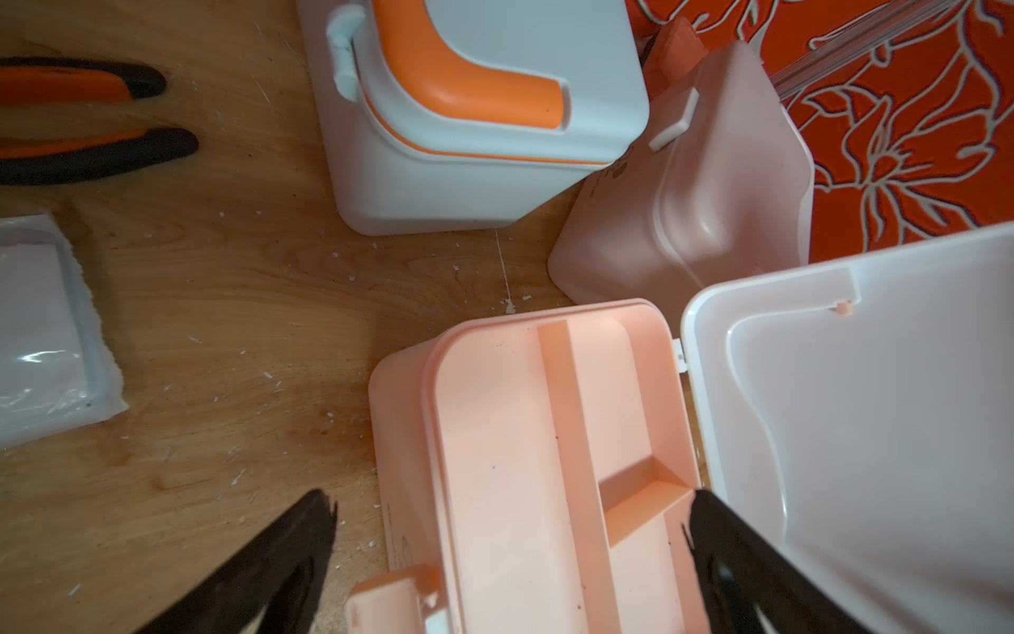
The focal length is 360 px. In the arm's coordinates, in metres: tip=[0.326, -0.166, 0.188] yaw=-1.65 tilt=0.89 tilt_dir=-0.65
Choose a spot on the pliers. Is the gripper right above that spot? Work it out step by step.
Pliers: at (153, 143)
Going straight down, the gripper lands at: (378, 448)
Gap right in the picture: about -0.127 m
Gap up in the picture: about 0.150 m
Picture right, in the arm's axes = (cos(yaw), sin(yaw)) = (cos(-1.65), sin(-1.65)) = (-0.079, -0.997)
Picture up, in the arm's axes = (-sin(yaw), cos(yaw)) = (0.997, -0.079)
Move = gap right * picture right + gap up * picture up = -0.127 * (-0.079, -0.997) + 0.150 * (0.997, -0.079) = (0.160, 0.115) m
Target = tip + move = (0.326, -0.166) + (0.160, 0.115) = (0.486, -0.051) m
Length of the move = sqrt(0.160^2 + 0.115^2) = 0.197 m
Lined up (within 0.02 m)? 0.197 >= 0.02, so no
